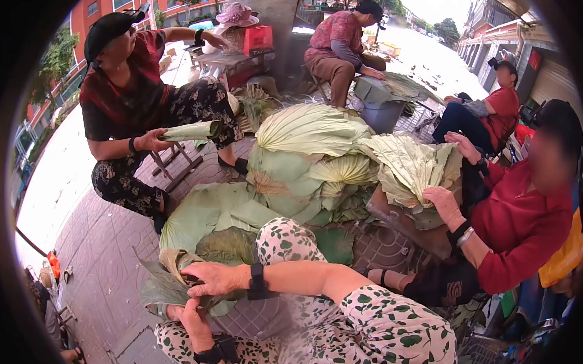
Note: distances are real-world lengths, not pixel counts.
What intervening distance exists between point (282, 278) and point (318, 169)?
465 millimetres

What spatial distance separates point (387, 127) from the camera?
1.22 meters

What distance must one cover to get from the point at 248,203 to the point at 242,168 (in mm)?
248

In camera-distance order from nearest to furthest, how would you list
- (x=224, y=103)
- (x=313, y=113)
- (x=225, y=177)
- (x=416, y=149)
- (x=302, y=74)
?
(x=416, y=149)
(x=224, y=103)
(x=313, y=113)
(x=225, y=177)
(x=302, y=74)

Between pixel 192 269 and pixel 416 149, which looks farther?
pixel 416 149

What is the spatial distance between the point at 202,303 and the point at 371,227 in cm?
75.7

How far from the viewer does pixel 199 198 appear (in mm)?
823

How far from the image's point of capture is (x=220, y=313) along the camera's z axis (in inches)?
23.71

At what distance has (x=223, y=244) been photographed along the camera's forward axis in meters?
0.64

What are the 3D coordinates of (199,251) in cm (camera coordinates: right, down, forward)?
(-35.5, 26.2, 64.2)

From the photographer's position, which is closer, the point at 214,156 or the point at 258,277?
the point at 258,277

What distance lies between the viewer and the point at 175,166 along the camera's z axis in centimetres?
106.5

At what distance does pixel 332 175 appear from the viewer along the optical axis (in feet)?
2.24

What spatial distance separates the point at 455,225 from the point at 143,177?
5.230 ft

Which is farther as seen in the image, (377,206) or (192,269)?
(377,206)

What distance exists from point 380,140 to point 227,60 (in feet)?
3.76

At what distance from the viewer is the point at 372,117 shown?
1.16 m

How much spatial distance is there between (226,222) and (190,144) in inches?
29.14

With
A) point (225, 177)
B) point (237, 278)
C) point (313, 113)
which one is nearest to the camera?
point (237, 278)

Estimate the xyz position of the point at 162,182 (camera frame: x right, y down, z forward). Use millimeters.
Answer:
(-797, -8, 995)

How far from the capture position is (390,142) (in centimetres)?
67.2

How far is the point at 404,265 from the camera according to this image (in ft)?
2.33

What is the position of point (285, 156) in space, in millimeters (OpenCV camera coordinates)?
(-26, -102, 750)
